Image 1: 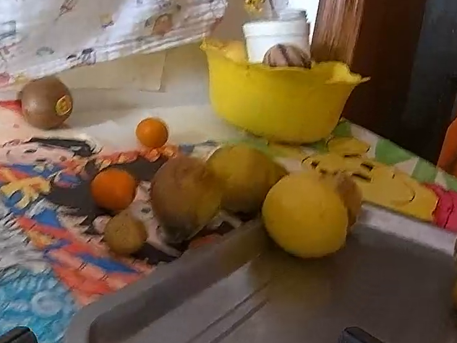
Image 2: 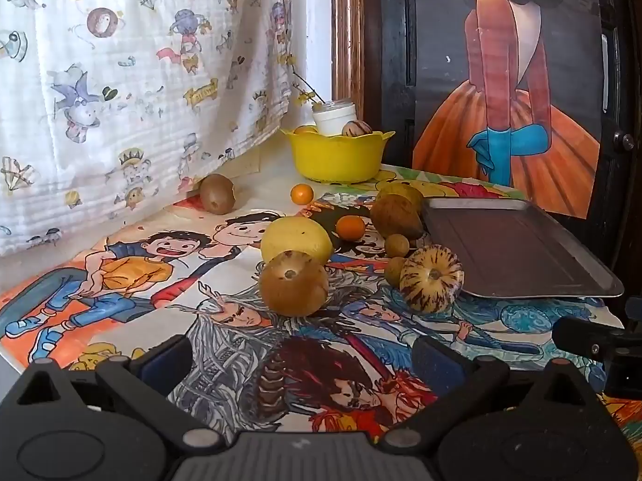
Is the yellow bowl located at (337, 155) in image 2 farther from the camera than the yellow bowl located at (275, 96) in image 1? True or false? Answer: True.
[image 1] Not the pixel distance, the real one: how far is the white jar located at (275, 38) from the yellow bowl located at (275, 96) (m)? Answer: Approx. 0.074 m.
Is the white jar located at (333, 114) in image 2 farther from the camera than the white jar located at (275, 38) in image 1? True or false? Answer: True.
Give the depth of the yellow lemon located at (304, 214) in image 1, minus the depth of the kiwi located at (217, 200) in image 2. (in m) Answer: -0.160 m.
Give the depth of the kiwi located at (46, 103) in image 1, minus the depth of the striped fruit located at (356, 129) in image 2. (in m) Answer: -0.088 m.
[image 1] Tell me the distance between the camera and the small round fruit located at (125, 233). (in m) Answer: Approx. 0.287 m.
